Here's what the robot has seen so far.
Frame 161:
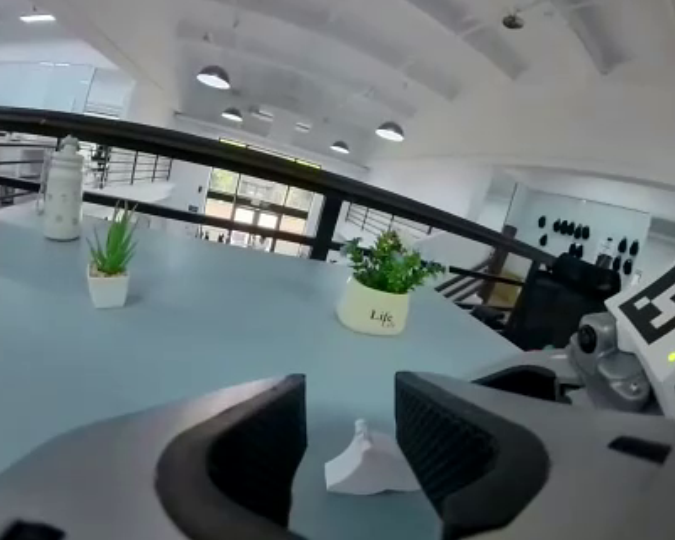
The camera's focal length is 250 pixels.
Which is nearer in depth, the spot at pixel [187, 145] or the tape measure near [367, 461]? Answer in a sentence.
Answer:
Of the spot at pixel [187, 145] and the tape measure near [367, 461], the camera is closer to the tape measure near [367, 461].
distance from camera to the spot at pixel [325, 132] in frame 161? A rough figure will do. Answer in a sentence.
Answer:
The picture puts the spot at pixel [325, 132] in frame 161 at a depth of 592 cm.
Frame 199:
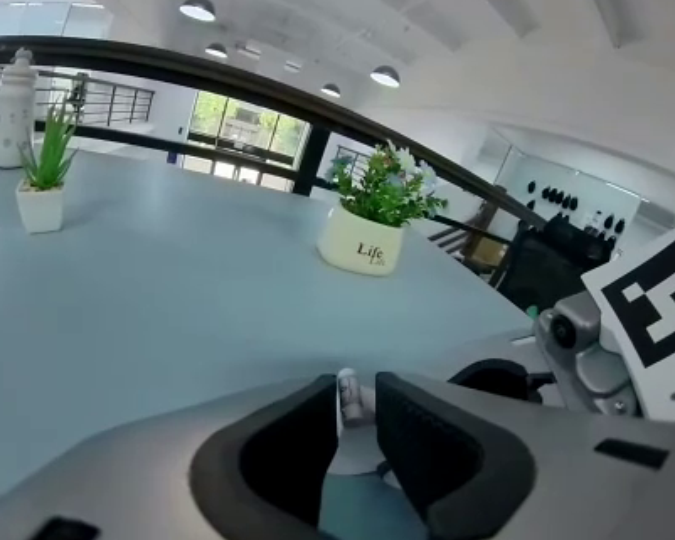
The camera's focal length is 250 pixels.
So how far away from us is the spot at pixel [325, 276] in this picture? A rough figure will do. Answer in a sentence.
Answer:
The estimated depth of the spot at pixel [325, 276] from the camera is 32 cm.
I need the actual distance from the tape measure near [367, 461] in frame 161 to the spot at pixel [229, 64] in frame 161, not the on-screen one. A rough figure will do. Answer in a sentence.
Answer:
Measured point to point, the tape measure near [367, 461] in frame 161 and the spot at pixel [229, 64] in frame 161 are 627 cm apart.
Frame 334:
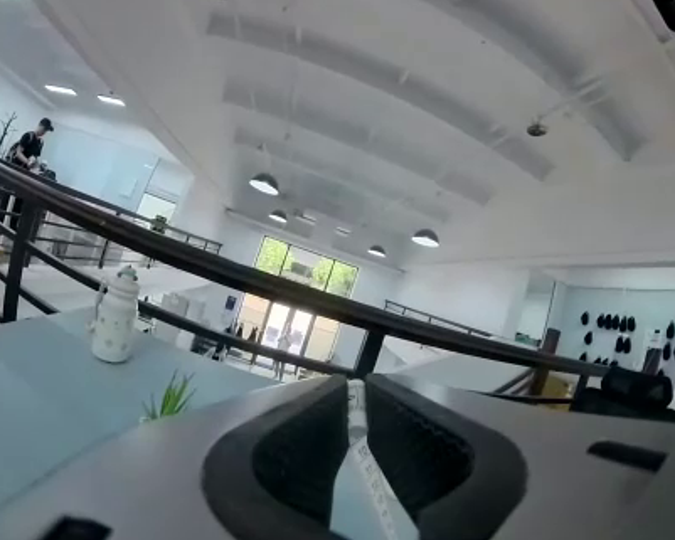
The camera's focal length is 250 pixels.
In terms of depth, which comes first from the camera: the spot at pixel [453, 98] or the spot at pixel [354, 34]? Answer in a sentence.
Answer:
Between the spot at pixel [354, 34] and the spot at pixel [453, 98], the nearer to the camera turns out to be the spot at pixel [354, 34].
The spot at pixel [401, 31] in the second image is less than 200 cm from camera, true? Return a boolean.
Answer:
False
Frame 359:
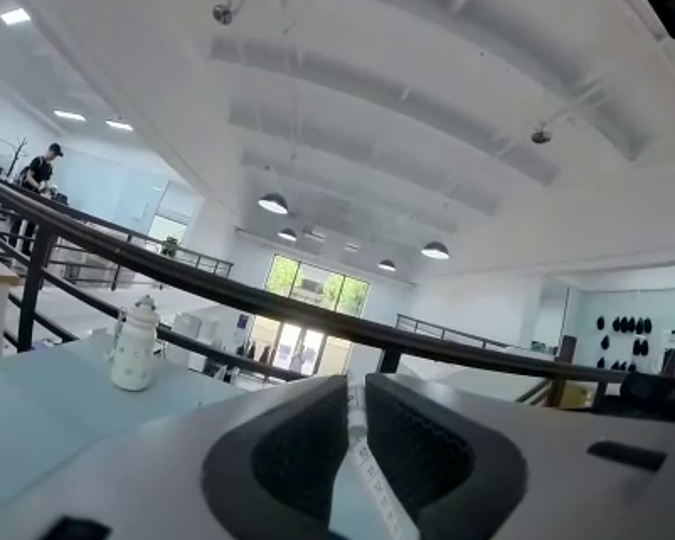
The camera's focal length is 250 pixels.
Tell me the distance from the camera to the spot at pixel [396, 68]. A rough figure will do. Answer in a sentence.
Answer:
Measured from the camera, the spot at pixel [396, 68] is 250 cm away.
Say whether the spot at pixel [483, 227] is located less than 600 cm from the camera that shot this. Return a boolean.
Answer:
True
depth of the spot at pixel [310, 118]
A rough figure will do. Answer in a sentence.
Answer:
Relative to the camera, the spot at pixel [310, 118] sits at a depth of 385 cm.
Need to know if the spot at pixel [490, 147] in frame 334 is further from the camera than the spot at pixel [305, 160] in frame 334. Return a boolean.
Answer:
False
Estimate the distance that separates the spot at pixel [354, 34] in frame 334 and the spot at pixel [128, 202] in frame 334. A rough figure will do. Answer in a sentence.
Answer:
The distance from the spot at pixel [354, 34] in frame 334 to the spot at pixel [128, 202] in frame 334 is 492 cm.
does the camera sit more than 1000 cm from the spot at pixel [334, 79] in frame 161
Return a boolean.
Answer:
False
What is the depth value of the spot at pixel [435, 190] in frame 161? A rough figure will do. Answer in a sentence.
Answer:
The spot at pixel [435, 190] in frame 161 appears at a camera distance of 463 cm.
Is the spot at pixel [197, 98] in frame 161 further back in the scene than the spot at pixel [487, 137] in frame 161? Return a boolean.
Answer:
True
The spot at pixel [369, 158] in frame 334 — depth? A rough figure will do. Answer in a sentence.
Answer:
The spot at pixel [369, 158] in frame 334 appears at a camera distance of 459 cm.
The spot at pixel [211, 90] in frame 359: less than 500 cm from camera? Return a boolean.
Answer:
True
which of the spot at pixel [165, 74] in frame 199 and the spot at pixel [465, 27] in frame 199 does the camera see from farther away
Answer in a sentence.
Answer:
Depth comparison of the spot at pixel [165, 74] in frame 199 and the spot at pixel [465, 27] in frame 199: the farther is the spot at pixel [465, 27] in frame 199.
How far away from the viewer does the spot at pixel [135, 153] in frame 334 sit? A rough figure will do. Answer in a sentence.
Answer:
Looking through the camera, the spot at pixel [135, 153] in frame 334 is about 423 cm away.
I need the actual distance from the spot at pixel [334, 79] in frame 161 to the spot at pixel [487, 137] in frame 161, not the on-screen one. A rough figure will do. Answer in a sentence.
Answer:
The Euclidean distance from the spot at pixel [334, 79] in frame 161 to the spot at pixel [487, 137] in frame 161 measures 316 cm.
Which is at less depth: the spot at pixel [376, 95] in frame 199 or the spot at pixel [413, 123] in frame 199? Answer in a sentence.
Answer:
Comparing the spot at pixel [376, 95] in frame 199 and the spot at pixel [413, 123] in frame 199, the smaller distance from the camera belongs to the spot at pixel [413, 123] in frame 199.
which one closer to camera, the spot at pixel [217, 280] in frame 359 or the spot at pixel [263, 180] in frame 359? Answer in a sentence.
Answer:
Of the spot at pixel [217, 280] in frame 359 and the spot at pixel [263, 180] in frame 359, the camera is closer to the spot at pixel [217, 280] in frame 359.
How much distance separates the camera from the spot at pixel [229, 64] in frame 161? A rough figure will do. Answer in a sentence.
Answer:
Measured from the camera, the spot at pixel [229, 64] in frame 161 is 410 cm away.
